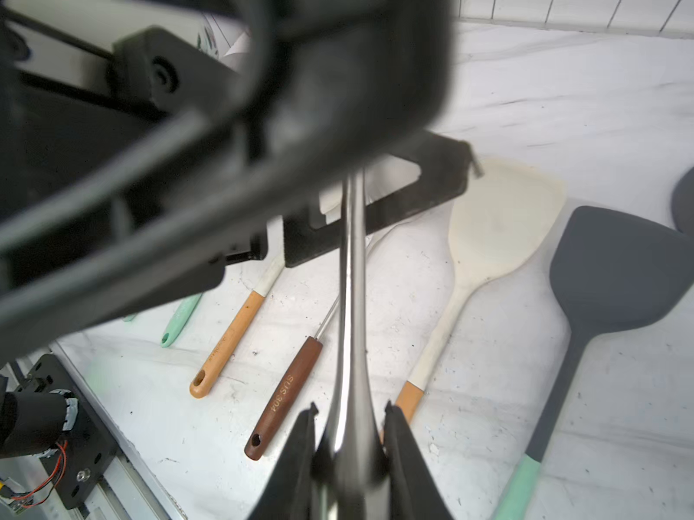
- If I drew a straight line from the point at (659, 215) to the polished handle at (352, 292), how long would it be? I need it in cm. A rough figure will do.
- That's roughly 36 cm.
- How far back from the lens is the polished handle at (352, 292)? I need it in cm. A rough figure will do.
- About 8 cm.
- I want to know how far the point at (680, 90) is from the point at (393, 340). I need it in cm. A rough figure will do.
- ~41 cm
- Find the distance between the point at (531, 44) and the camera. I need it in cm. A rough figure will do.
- Estimated at 40 cm.
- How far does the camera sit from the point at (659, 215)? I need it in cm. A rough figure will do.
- It's roughly 28 cm from the lens.
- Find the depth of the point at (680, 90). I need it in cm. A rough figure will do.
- Around 32 cm.
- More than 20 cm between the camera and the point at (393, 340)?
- yes
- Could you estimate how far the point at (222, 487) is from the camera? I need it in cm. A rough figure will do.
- The point at (222, 487) sits about 29 cm away.
